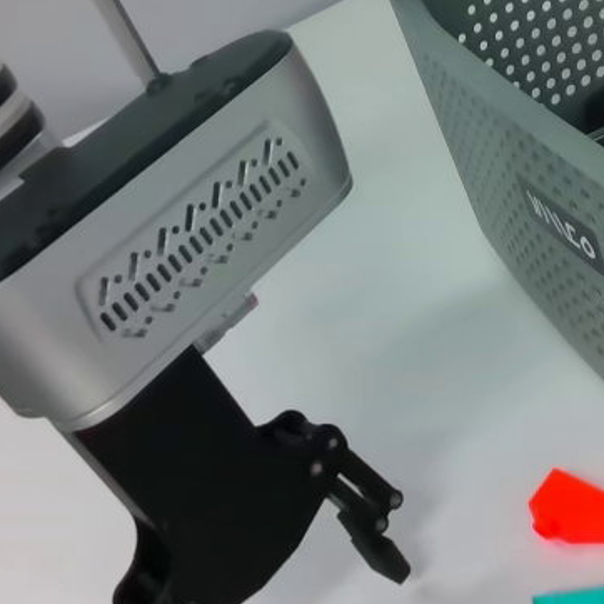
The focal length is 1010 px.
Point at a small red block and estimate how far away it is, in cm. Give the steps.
Position in the image: (571, 509)
Edge pixels: (566, 542), (593, 486)
Apparent size = sqrt((593 - 566)^2 + (542 - 486)^2) = 62 px
True size ≈ 2.2 cm
Depth = focal length * true size / apparent size = 1010 * 2.2 / 62 = 35.8 cm
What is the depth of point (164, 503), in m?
0.28
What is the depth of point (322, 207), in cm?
28.6
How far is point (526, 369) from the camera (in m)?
0.45
